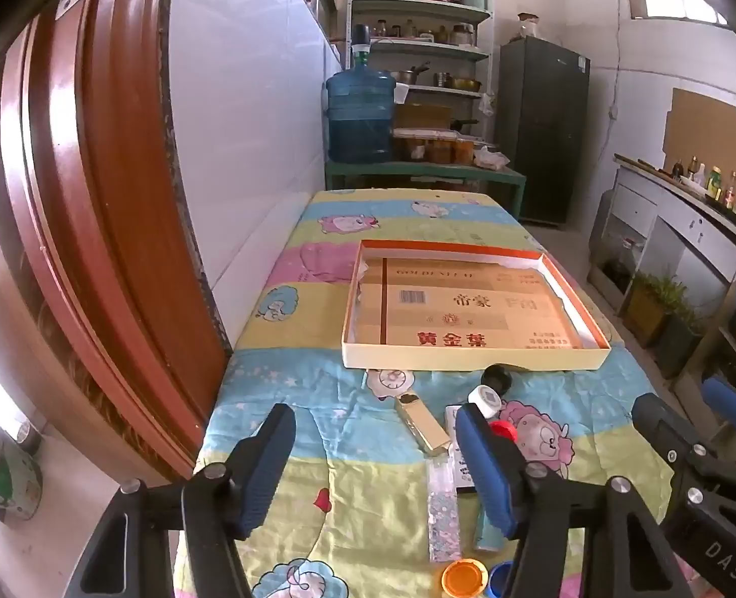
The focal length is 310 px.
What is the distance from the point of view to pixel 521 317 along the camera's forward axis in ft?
1.16

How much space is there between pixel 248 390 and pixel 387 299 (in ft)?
0.64

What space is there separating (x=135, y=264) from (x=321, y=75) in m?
1.04

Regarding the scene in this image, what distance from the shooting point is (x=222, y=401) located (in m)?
0.26

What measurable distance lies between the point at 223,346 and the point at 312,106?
76.2cm

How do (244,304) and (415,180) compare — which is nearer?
(244,304)

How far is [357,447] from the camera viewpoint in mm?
225

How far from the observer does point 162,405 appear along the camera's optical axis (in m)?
0.23

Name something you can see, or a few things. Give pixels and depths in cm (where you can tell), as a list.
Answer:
- glittery strip (444, 510): 16.6 cm
- black cap (497, 377): 26.7 cm
- blue water jug (359, 117)
- shallow cardboard box lid (476, 355): 27.4 cm
- gold bar-shaped box (423, 424): 22.5 cm

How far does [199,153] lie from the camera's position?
0.761 ft

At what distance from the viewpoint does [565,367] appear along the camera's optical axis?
279 mm

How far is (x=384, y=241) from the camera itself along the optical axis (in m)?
0.46

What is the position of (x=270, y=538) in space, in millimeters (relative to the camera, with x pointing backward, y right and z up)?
(-159, -70, -163)

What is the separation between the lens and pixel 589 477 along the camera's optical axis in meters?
0.18

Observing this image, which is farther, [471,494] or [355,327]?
[355,327]

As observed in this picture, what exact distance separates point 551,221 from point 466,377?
7.827ft

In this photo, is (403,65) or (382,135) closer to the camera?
(382,135)

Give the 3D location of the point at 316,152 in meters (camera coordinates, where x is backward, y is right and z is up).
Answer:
(-0.871, -0.159, 0.452)
